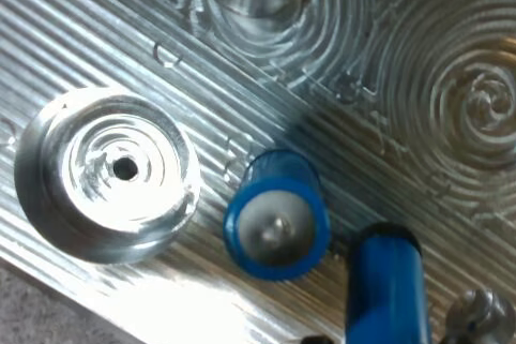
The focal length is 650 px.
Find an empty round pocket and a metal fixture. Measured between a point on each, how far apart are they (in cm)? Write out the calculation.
Empty round pocket: pixel (106, 170), depth ≈ 15.0 cm
Metal fixture: pixel (482, 101), depth ≈ 15.5 cm
Difference in the image plane ≈ 8.9 cm
Depth difference = 15.5 - 15.0 = 0.5 cm
Total distance = √(difference in the image plane² + depth difference²) = √(8.9² + 0.5²) = 8.9 cm
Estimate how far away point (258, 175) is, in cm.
11.9
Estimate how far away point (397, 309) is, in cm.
11.7
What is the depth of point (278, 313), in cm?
16.0
